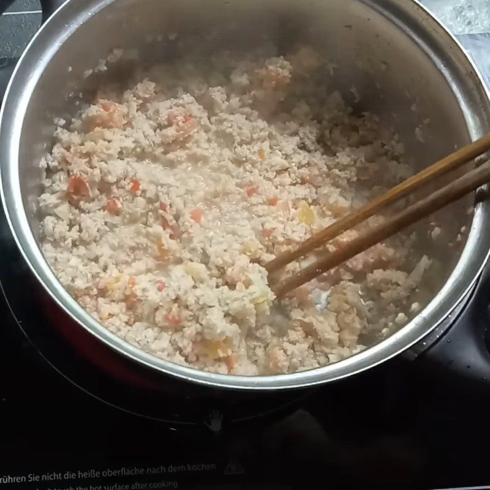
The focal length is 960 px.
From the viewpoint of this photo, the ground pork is 459 mm away.
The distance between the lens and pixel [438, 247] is 434 mm.
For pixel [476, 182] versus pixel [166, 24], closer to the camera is pixel [476, 182].
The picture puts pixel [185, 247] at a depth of 442 mm.
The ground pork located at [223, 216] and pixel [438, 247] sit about 102 mm from each other.
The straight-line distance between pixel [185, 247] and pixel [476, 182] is 134 mm.
